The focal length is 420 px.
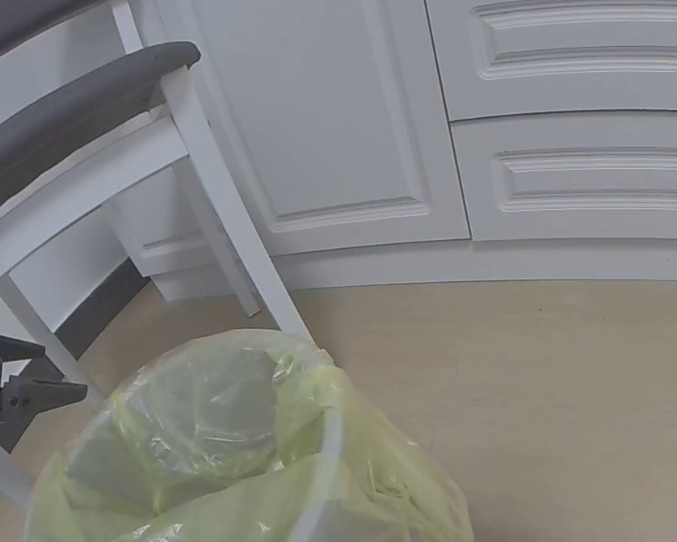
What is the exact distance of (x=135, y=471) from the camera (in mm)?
285

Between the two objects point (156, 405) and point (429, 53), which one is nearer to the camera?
point (156, 405)

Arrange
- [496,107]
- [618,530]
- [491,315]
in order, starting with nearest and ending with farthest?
[618,530]
[496,107]
[491,315]

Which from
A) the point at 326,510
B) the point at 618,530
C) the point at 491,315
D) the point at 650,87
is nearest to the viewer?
the point at 326,510

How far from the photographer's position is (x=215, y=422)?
292 mm

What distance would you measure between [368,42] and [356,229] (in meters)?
0.285

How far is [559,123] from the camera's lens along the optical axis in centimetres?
47.4

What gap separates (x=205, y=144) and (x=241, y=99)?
1.012 feet

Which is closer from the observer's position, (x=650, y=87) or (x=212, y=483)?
(x=212, y=483)

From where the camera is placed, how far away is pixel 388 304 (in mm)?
717

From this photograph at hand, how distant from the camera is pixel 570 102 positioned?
1.482 feet

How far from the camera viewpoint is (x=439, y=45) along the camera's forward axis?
496mm

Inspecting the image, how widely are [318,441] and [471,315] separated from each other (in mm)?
453

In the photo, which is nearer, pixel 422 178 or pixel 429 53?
pixel 429 53

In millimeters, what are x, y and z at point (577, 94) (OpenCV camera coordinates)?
(261, -226, 443)

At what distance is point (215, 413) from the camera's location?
293 millimetres

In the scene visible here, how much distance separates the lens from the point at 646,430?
32.9 centimetres

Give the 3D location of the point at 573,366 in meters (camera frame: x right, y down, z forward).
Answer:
(0.282, 0.110, 0.446)

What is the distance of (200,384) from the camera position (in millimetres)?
298

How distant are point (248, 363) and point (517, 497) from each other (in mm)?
281

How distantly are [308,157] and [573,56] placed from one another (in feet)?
1.303

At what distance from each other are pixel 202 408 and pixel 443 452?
268 mm

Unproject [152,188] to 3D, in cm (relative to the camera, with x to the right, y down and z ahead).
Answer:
(-36.6, -16.6, 86.0)
